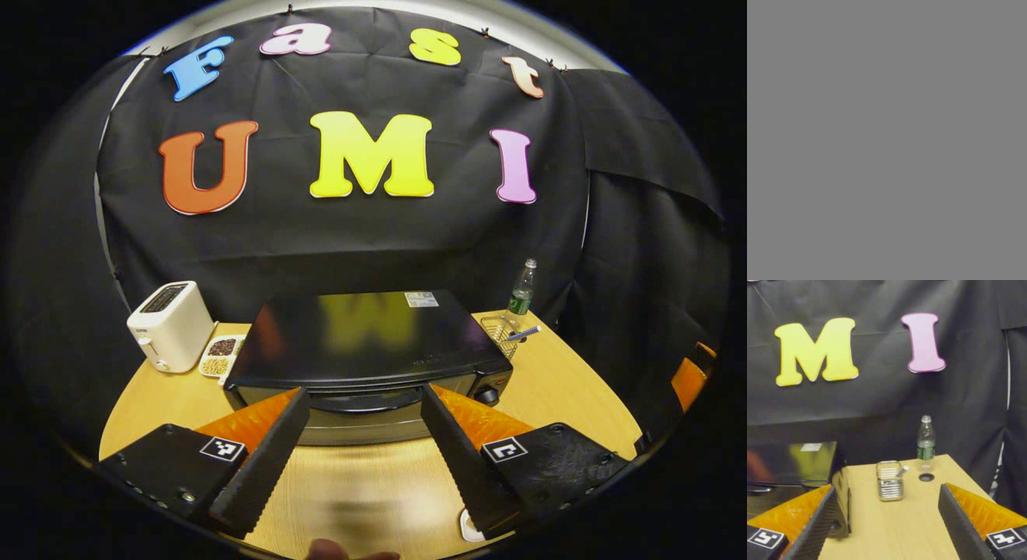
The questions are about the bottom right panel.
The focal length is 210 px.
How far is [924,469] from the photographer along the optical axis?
66.8 centimetres

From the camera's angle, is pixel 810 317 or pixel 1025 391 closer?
pixel 810 317

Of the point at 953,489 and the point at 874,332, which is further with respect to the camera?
the point at 874,332

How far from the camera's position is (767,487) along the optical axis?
31.7 cm

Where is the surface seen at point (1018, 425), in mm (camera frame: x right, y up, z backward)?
(687, -41, -906)

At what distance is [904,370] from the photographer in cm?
83.0

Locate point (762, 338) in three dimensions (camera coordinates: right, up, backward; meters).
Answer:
(-0.545, 0.394, -0.697)

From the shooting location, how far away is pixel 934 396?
88.5cm

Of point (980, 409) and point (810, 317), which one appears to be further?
point (980, 409)

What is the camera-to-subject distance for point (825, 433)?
82.2cm

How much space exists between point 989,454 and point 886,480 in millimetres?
728

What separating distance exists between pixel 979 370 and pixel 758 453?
3.253ft

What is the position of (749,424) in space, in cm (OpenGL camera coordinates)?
(-61.2, -3.2, -75.5)

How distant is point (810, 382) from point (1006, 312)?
42.89 inches

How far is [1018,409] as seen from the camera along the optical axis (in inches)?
35.28

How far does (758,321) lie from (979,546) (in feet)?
3.363

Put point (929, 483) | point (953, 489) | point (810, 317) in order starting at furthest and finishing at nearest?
point (810, 317)
point (929, 483)
point (953, 489)

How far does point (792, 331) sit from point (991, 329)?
3.221 ft

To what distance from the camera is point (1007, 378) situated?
940 mm

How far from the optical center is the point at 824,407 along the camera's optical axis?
811 millimetres

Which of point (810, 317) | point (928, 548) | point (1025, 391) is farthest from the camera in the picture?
point (1025, 391)

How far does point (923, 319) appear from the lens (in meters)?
0.802

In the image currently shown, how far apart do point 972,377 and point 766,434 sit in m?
1.006
